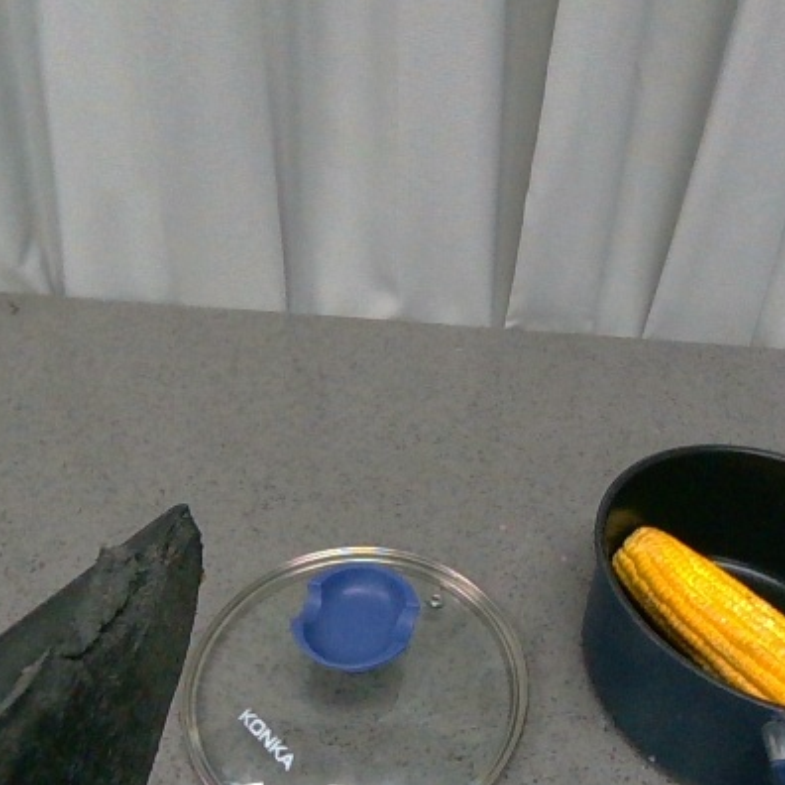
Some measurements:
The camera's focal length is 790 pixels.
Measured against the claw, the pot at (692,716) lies right.
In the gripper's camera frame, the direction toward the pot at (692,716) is down.
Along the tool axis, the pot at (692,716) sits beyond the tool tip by 14.3 centimetres.
